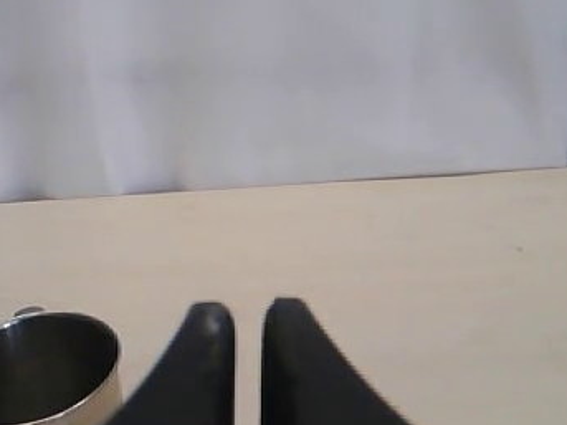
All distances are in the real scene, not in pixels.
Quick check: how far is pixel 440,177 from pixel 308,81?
15.3 centimetres
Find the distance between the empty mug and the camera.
42.1 centimetres
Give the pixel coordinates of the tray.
The camera can't see the tray from here.
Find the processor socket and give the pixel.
I can't tell, because I don't see any processor socket.
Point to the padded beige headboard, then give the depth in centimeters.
This image doesn't seem to have a padded beige headboard in it.
